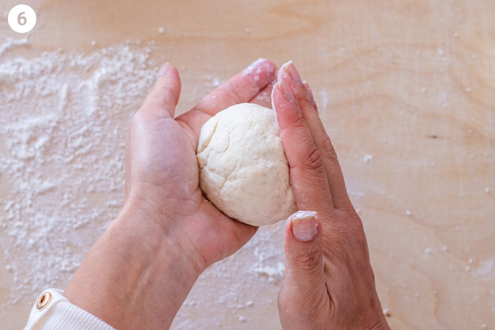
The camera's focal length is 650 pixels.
Q: From this photo, how wide is the flour-dusted dough at <245, 165>, in m?
A: For the flour-dusted dough at <245, 165>, the width is 0.072 m.
